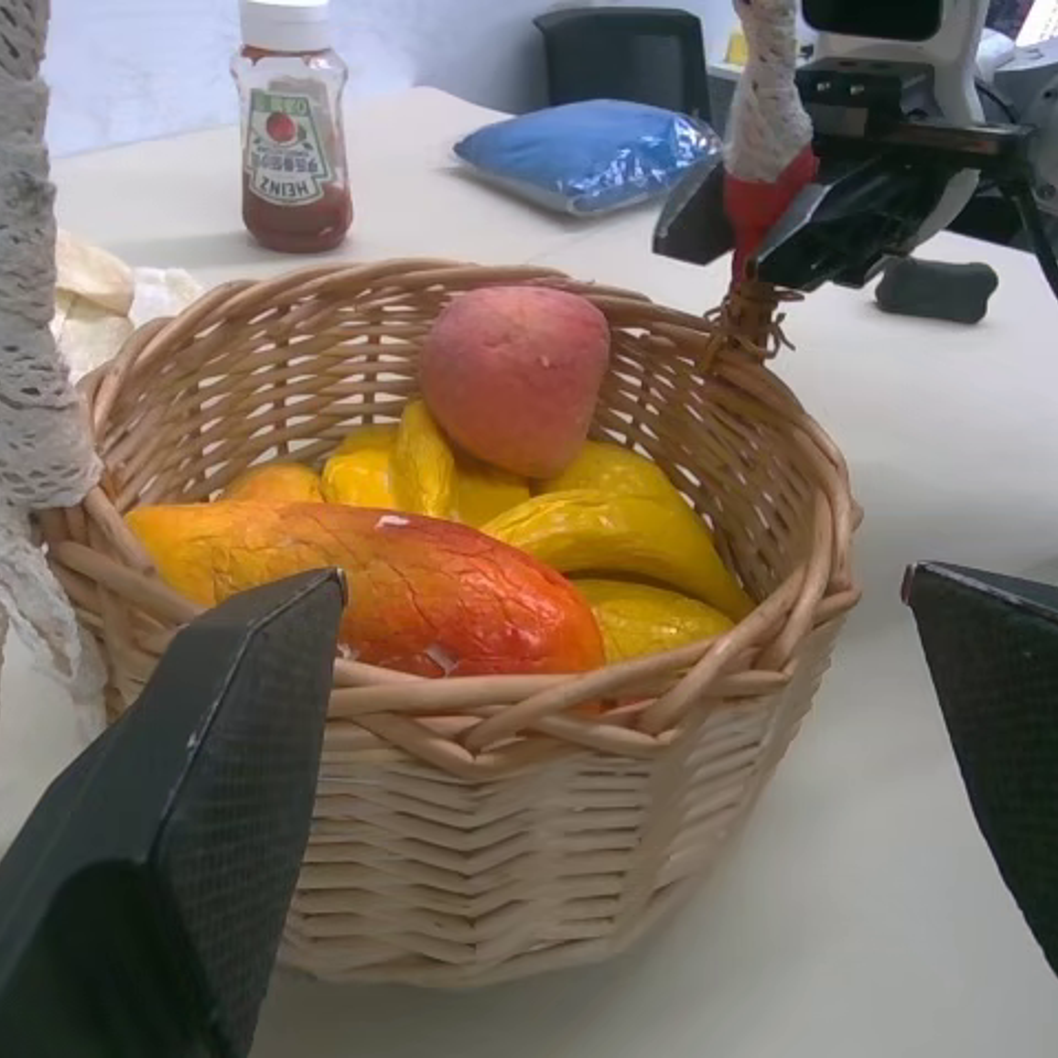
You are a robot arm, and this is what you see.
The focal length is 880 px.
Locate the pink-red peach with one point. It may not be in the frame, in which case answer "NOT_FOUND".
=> (514, 375)
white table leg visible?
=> no
